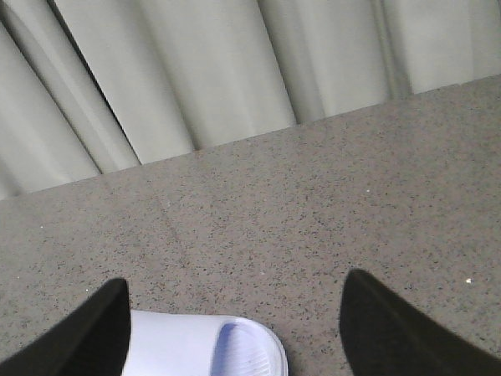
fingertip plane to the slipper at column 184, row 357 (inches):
5
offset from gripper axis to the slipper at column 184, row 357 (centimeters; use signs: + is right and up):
(-4, -14)
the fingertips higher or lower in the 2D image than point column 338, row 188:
lower
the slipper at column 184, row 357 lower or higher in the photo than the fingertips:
lower
